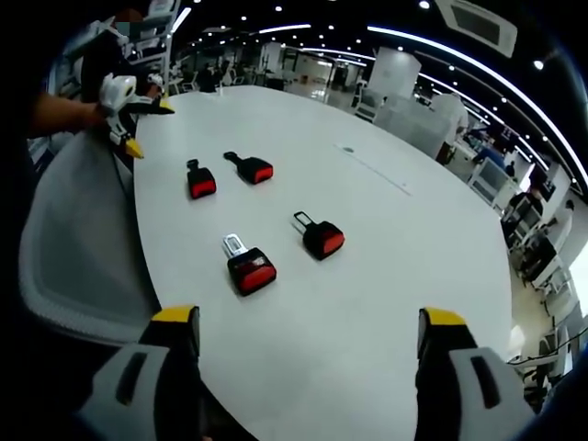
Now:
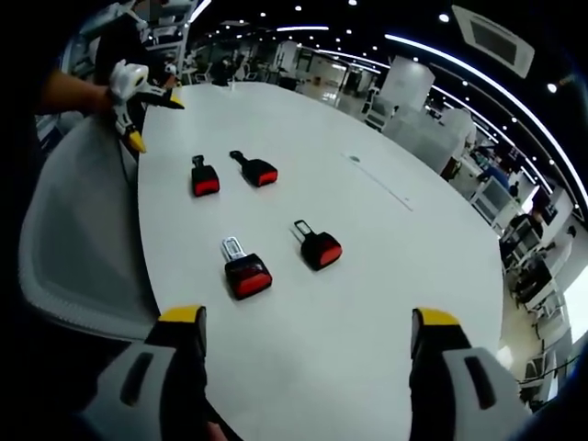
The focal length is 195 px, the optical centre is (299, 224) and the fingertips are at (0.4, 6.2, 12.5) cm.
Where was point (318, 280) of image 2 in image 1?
[322, 270]
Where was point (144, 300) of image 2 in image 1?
[148, 305]
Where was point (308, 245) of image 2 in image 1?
[309, 236]
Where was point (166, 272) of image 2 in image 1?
[169, 274]
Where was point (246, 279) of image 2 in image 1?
[250, 274]
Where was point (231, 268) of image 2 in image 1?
[234, 264]
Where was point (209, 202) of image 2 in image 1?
[207, 203]
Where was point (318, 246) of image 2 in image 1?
[320, 236]
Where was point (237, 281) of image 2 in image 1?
[241, 277]
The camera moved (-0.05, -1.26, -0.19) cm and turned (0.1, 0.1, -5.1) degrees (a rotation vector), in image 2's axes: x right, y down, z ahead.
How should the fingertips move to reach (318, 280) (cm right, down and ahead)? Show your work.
In image 1: (322, 270)
Lens distortion: small
Without the rotation = (322, 270) rotated by (-0.1, -0.1, 5.1) degrees = (317, 272)
Shift in y = 272 - 280 = -8 px, too small to triangulate
Depth by eye ≈ 26.2 cm
Right of the camera ≈ 2.6 cm
Down from the camera ≈ 7.8 cm
Offset = (right, down, depth) - fingertips = (2.6, 7.8, 26.2) - (0.4, 6.2, 12.5) = (2.2, 1.6, 13.7) cm
If I closed now, would that point be between the fingertips? no
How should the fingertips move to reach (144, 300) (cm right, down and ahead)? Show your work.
In image 1: (148, 305)
Lens distortion: too large to triangulate
Depth by eye ≈ 18.1 cm
Right of the camera ≈ -20.4 cm
Down from the camera ≈ 10.1 cm
Offset = (right, down, depth) - fingertips = (-20.4, 10.1, 18.1) - (0.4, 6.2, 12.5) = (-20.8, 3.9, 5.6) cm
If I closed now, would that point be between the fingertips? no
